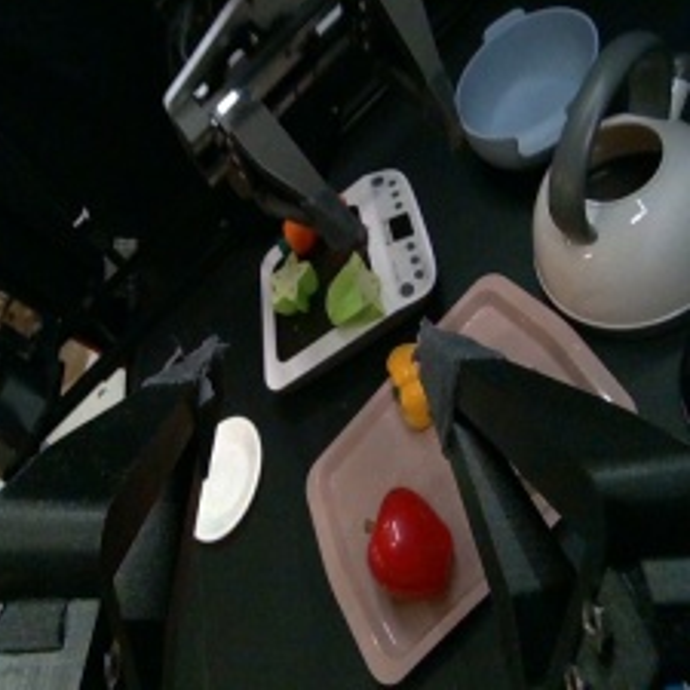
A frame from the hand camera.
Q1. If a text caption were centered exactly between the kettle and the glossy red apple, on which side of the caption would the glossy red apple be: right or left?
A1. Left

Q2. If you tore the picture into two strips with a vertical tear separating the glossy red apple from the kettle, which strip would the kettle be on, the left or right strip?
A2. Right

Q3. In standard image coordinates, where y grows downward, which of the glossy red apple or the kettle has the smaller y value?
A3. The kettle

